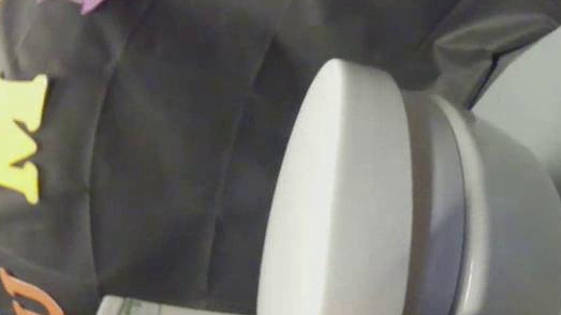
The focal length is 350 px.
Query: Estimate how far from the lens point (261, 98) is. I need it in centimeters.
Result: Looks like 100.5 cm.
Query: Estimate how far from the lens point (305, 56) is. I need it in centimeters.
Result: Looks like 98.2 cm.
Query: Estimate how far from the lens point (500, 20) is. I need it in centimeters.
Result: Looks like 79.6 cm.
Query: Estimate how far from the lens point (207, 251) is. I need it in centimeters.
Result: Looks like 108.4 cm.
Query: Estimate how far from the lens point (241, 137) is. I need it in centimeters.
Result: Looks like 102.4 cm.
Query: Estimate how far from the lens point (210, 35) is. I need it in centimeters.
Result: Looks like 93.3 cm.
